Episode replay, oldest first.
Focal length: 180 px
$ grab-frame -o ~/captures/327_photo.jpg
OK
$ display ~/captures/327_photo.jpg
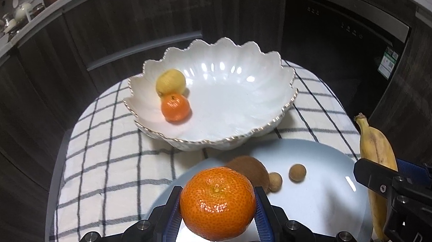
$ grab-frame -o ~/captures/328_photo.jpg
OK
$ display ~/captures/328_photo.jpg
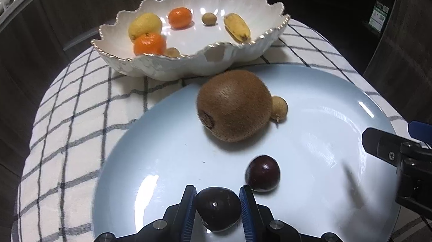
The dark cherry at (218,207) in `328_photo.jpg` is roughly 0.03 m across.
